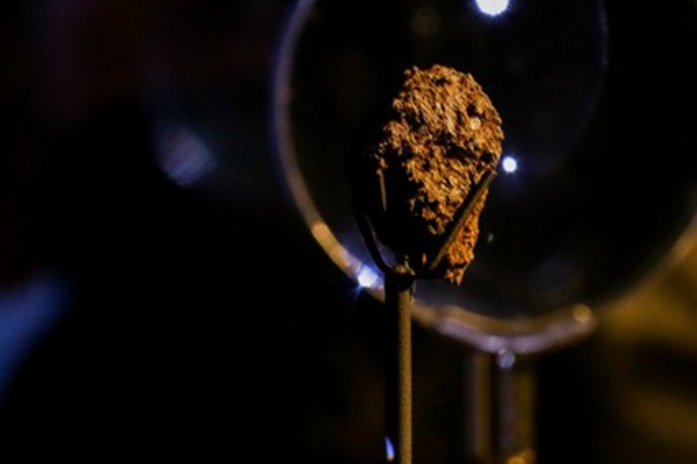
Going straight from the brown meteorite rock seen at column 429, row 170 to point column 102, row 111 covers 0.21 m.
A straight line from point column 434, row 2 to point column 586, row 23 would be 0.03 m long.
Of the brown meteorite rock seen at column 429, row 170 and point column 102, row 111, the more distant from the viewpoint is point column 102, row 111.
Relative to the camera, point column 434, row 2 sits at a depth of 0.37 m.
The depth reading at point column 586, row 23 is 0.37 m.
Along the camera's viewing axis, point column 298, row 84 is 0.37 m out.
